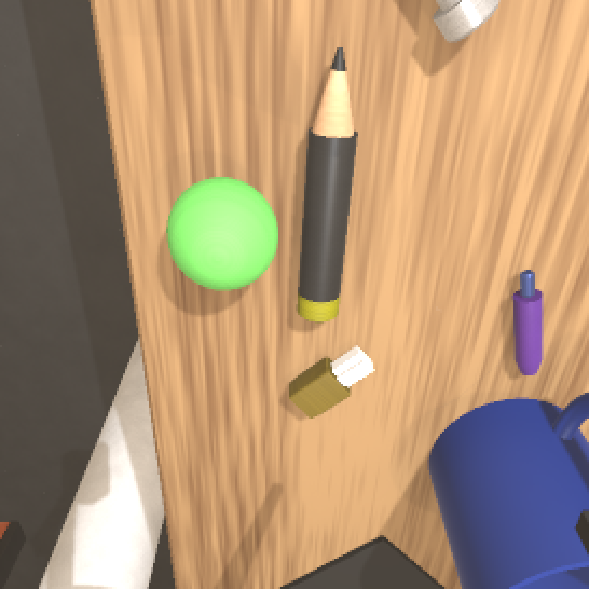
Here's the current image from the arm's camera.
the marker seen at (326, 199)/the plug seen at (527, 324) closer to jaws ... marker
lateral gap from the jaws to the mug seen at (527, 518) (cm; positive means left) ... -9.0
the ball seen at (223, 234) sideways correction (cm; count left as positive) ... 2.4
